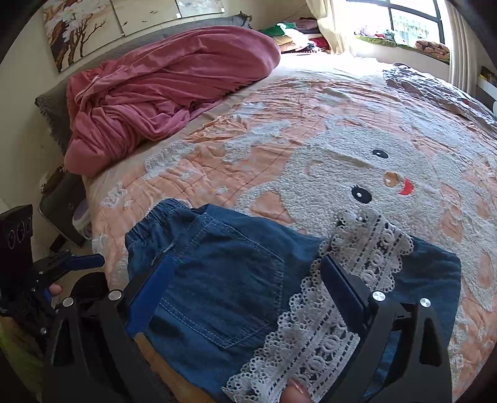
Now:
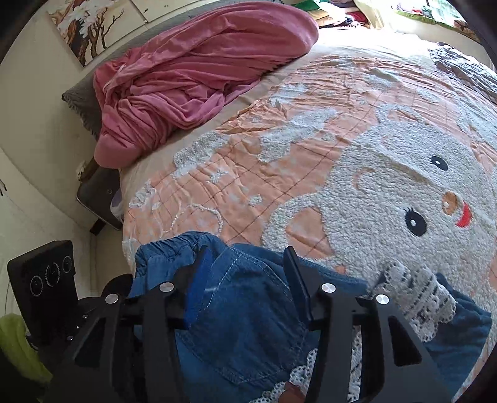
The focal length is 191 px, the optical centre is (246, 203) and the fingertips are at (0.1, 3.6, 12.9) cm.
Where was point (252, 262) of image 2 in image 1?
[221, 228]
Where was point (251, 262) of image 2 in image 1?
[220, 228]
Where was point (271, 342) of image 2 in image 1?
[250, 296]
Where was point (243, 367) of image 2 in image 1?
[227, 328]
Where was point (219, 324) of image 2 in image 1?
[194, 284]
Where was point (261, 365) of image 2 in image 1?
[245, 322]
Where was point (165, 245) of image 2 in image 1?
[140, 226]
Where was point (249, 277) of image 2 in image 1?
[219, 240]
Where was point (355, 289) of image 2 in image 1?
[318, 244]
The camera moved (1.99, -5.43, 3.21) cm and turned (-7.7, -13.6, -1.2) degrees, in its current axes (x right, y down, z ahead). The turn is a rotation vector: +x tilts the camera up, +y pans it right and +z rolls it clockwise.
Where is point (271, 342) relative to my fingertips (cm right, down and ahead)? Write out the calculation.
Same point in image 1: (250, 296)
Lens distortion: too large to triangulate
Estimated depth ≈ 12.4 cm
Right of the camera ≈ 2.0 cm
Down from the camera ≈ 11.3 cm
Offset = (right, down, depth) − fingertips = (2.0, 11.3, 12.4) − (0.1, 3.6, 12.9) = (1.9, 7.7, -0.5) cm
Between the fingers? no
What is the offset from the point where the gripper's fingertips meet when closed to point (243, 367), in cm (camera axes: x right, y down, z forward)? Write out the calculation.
Same point in image 1: (227, 328)
Lens distortion: too large to triangulate
Estimated depth ≈ 11.9 cm
Right of the camera ≈ -0.3 cm
Down from the camera ≈ 14.1 cm
Offset = (right, down, depth) − fingertips = (-0.3, 14.1, 11.9) − (0.1, 3.6, 12.9) = (-0.4, 10.5, -1.0) cm
Between the fingers? no
